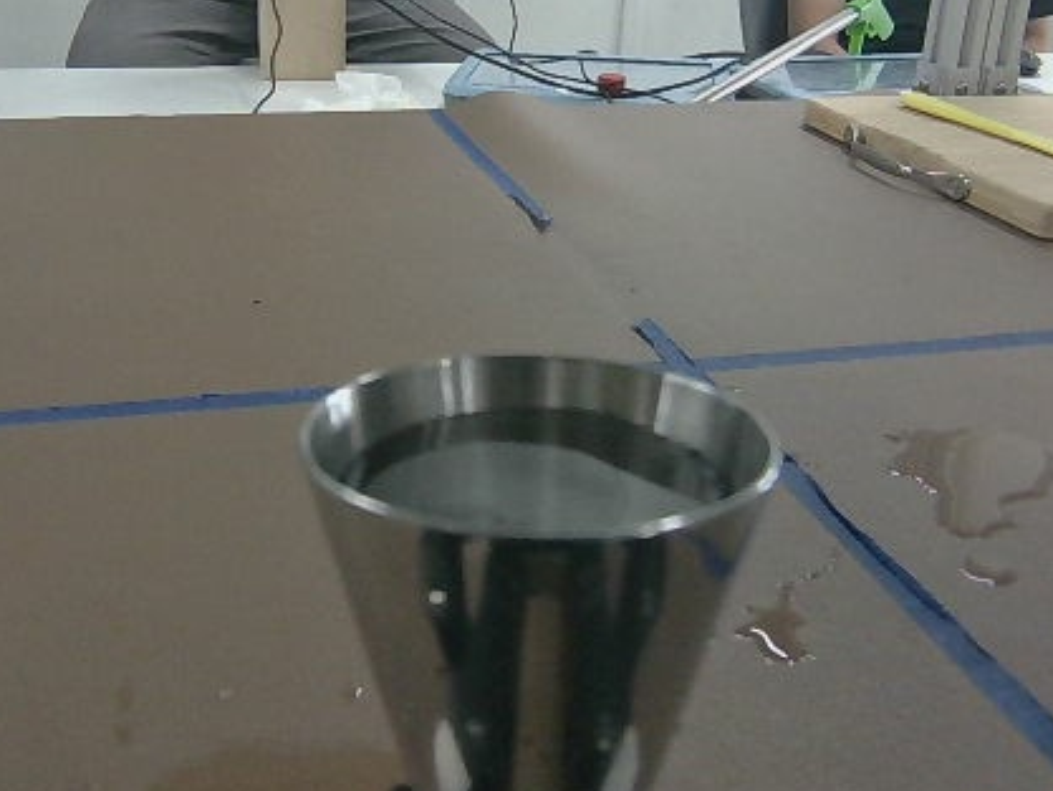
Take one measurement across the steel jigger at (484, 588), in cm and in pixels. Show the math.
Real span ≈ 5.3 cm
Opposite edges: (344, 588), (728, 588)
Span in pixels = 728 − 344 = 384 px
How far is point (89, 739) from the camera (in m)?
0.24
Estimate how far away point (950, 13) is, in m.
0.82
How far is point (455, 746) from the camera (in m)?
0.17
